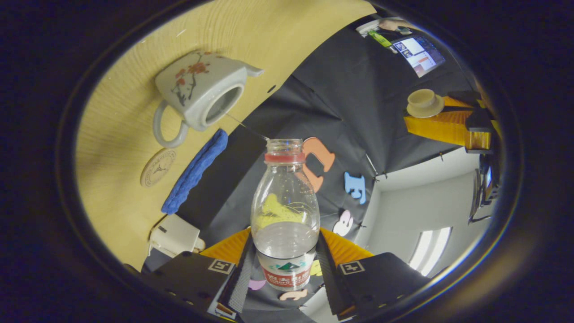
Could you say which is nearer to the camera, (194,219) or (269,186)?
(269,186)

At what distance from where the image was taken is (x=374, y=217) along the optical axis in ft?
6.605

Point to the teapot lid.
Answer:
[423,102]

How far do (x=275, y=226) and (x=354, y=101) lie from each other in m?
1.029

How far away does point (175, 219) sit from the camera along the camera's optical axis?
0.399 meters

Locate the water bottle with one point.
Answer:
(285,211)

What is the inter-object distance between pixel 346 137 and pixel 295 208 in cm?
123.9

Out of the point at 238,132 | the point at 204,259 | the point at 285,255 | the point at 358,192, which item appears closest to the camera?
the point at 204,259

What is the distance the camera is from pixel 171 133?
0.165 metres

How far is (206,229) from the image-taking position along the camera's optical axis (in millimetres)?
514

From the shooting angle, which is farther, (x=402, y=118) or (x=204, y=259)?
(x=402, y=118)

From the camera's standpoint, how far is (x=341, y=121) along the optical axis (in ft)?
3.807

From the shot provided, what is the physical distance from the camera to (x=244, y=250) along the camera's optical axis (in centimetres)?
9.1

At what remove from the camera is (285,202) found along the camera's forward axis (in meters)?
0.102

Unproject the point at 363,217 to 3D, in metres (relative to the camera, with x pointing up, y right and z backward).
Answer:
(-0.613, 0.765, -1.246)

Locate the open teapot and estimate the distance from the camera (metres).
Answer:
[197, 92], 0.063 metres

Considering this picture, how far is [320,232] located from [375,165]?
163.1 cm

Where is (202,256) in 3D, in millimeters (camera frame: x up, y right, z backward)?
(-70, -58, -64)

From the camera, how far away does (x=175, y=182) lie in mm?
327

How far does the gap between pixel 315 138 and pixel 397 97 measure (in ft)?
2.652

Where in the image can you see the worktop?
(112, 134)
